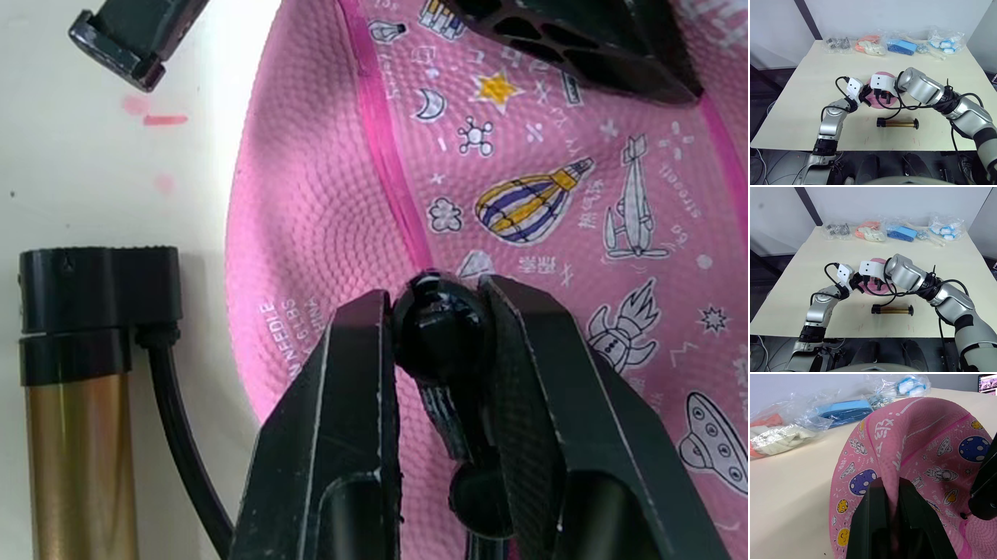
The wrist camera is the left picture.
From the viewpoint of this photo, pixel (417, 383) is 10.0 centimeters away.
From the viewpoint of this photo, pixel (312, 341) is 11.6 centimeters away.
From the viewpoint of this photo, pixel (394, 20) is 10.7 centimeters away.
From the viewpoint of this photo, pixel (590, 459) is 6.0 centimeters away.
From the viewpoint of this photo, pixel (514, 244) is 11.6 centimeters away.
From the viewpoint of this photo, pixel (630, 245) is 11.0 centimeters away.
